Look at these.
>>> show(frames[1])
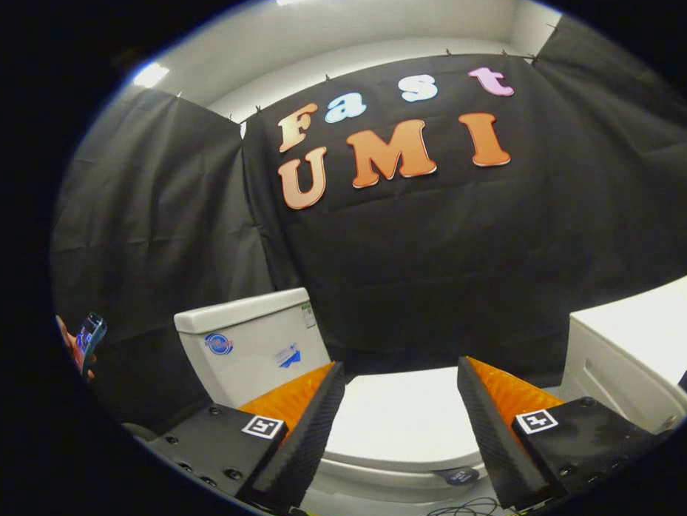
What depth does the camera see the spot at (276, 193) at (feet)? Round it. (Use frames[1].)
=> I'd estimate 5ft.
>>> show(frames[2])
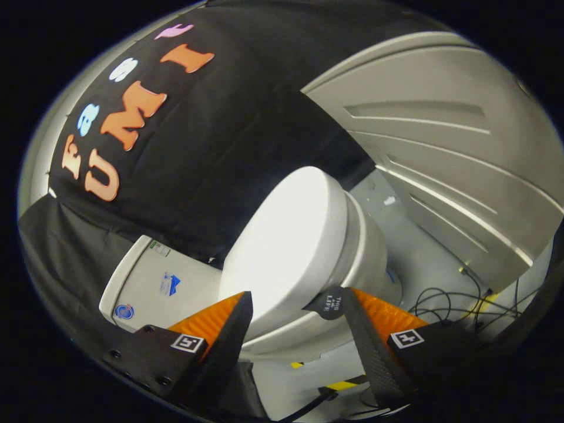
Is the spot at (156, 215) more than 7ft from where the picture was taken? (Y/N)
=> N
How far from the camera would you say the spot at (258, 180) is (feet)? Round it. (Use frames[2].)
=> Roughly 4ft.
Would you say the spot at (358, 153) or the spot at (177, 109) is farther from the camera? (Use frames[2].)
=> It would be the spot at (358, 153).
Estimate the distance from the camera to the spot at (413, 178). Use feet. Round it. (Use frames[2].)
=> Estimated at 1ft.
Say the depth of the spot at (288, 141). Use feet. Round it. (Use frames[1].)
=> Approximately 4ft.
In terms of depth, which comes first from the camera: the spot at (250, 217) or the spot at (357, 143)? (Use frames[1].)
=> The nearer one is the spot at (357, 143).
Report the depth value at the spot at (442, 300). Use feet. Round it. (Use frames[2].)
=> I'd say 1ft.
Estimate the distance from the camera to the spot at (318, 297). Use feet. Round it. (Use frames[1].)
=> 4ft.
